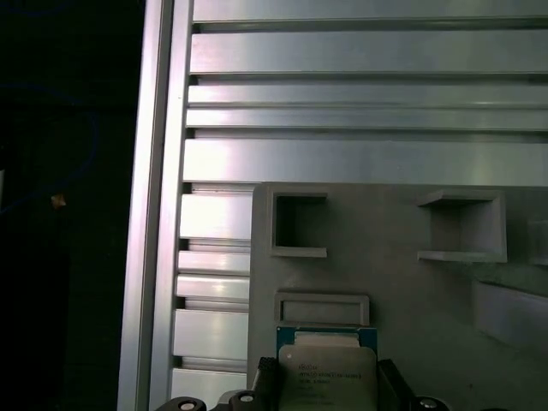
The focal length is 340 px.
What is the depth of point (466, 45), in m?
0.23
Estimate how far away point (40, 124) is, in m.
1.12
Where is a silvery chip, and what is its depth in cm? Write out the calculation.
Position in the image: (328, 378)
Endpoints: (284, 378), (376, 378)
Apparent size = 376 − 284 = 92 px
Actual size ≈ 3.4 cm
Depth = focal length × actual size ÷ apparent size = 340 × 3.4 ÷ 92 = 12.6 cm
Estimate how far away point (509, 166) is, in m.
0.22
